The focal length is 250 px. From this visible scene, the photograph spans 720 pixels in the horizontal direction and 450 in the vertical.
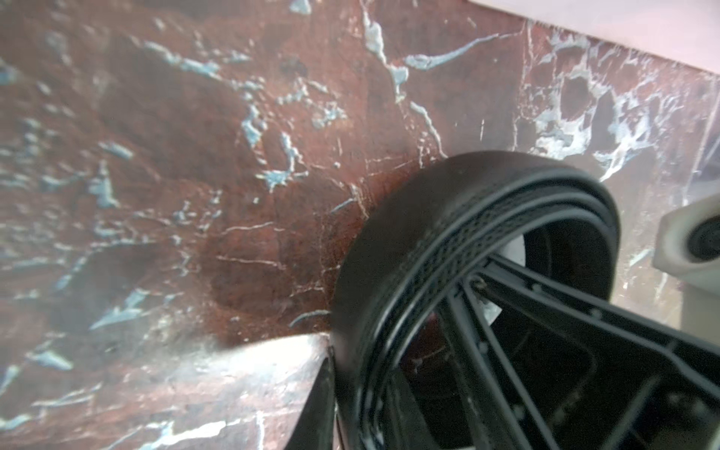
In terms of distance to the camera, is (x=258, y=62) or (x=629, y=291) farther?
(x=629, y=291)

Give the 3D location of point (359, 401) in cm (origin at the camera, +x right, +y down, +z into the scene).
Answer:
(0.0, 4.7, 7.1)

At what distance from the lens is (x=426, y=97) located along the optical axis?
0.100 m

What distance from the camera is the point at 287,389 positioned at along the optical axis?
0.110m

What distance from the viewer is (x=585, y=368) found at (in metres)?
0.078

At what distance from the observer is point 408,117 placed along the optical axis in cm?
9.9

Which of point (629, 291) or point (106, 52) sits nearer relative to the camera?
point (106, 52)

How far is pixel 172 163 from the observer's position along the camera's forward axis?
0.240 feet

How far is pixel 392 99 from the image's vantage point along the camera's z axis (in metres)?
0.094

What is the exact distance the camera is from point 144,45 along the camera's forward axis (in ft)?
0.211

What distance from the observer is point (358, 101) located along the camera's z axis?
8.9cm

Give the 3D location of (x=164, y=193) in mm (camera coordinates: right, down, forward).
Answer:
(-58, -8, 74)

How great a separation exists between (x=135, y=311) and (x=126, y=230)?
2.5 cm

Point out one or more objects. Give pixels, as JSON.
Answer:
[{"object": "coiled belt", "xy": [429, 241]}]

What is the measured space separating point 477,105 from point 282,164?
0.284ft

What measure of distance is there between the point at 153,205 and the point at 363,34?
83mm

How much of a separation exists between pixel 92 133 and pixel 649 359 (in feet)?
0.497

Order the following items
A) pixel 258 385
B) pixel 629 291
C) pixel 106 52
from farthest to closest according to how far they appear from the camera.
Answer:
pixel 629 291
pixel 258 385
pixel 106 52
